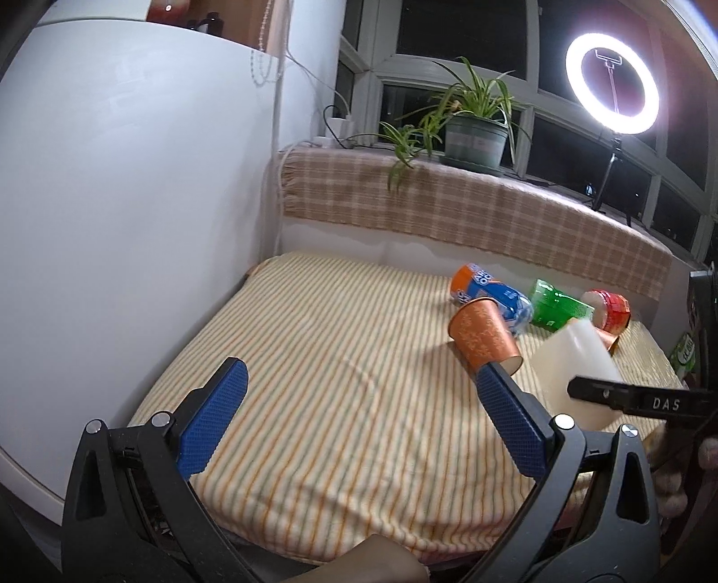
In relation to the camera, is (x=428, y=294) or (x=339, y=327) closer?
(x=339, y=327)

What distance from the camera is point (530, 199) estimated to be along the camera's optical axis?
0.406 meters

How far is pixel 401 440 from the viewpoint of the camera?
0.703 feet

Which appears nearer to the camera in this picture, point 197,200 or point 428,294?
point 197,200

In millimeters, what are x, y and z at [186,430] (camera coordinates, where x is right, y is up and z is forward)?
(-51, -43, 61)

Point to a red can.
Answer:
(607, 307)

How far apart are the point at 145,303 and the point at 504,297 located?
46.7 centimetres

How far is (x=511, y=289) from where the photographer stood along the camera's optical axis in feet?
1.123

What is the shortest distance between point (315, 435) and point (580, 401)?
0.725 feet

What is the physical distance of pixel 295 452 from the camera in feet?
0.637

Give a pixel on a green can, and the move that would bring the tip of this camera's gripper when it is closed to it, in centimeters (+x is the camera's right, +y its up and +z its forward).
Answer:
(557, 307), offset (30.6, -0.2, 21.7)

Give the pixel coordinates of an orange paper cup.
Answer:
(485, 337)

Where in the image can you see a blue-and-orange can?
[488, 292]

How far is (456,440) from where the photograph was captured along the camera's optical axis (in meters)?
0.213

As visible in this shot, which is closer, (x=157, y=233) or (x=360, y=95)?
(x=157, y=233)

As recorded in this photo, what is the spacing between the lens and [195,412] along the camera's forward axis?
0.068 meters

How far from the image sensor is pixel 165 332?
311 millimetres

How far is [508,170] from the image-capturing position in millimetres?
1038

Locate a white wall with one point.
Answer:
(112, 224)

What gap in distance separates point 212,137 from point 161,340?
0.969 feet

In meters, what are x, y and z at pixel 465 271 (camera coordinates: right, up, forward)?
(0.158, 0.019, 0.393)

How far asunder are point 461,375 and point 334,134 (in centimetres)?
61.1
